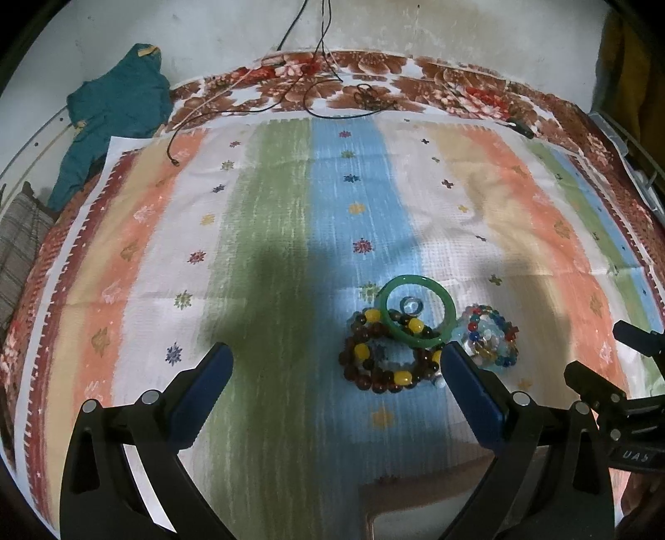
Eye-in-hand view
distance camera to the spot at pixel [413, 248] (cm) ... 26.3
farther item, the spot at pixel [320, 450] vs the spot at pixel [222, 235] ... spot at pixel [222, 235]
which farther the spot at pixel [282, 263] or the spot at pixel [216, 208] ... spot at pixel [216, 208]
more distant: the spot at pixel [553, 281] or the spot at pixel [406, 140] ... spot at pixel [406, 140]
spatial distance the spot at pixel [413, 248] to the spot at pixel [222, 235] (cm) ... 21.7
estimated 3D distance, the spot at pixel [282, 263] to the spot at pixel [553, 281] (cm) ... 33.2
